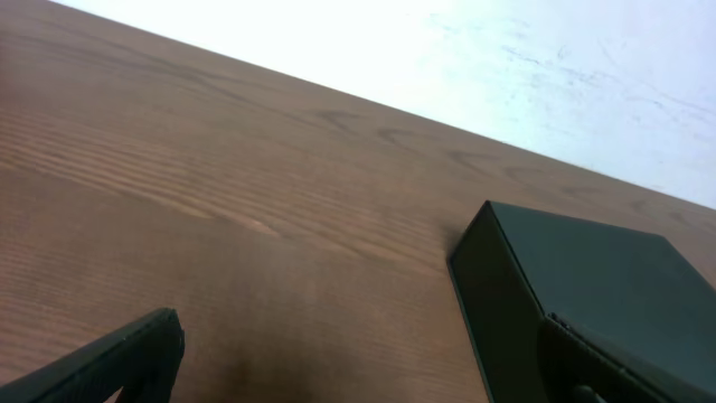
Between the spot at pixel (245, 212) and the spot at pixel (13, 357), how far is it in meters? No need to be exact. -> My estimate is 0.17 m.
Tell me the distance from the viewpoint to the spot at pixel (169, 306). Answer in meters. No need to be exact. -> Close to 0.24 m.
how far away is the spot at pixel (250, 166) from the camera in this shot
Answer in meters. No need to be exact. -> I'd say 0.38 m.
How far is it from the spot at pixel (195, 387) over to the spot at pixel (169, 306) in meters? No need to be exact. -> The distance is about 0.06 m.
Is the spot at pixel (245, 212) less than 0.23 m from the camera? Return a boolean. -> False
